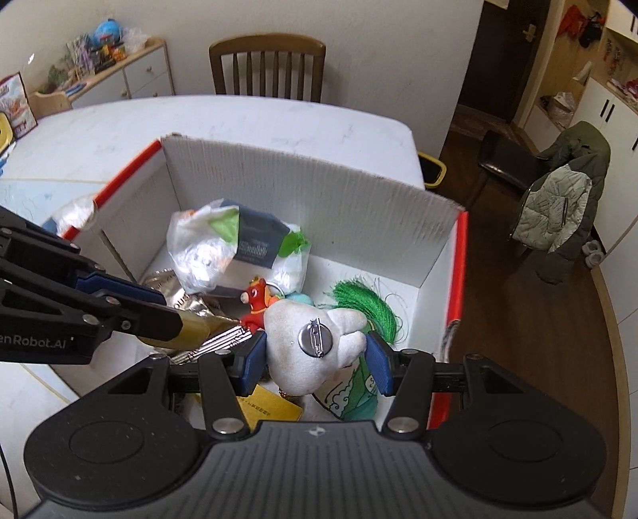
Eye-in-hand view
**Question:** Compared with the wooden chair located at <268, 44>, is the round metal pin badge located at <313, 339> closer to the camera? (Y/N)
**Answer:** Y

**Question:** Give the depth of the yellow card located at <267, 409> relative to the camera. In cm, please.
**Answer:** 17.4 cm

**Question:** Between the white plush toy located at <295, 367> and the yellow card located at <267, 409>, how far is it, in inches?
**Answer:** 2.5 in

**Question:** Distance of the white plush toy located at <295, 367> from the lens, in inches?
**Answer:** 5.2 in

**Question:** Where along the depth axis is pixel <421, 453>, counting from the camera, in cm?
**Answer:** 4.6 cm

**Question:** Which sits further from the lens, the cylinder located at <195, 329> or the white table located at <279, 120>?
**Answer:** The white table

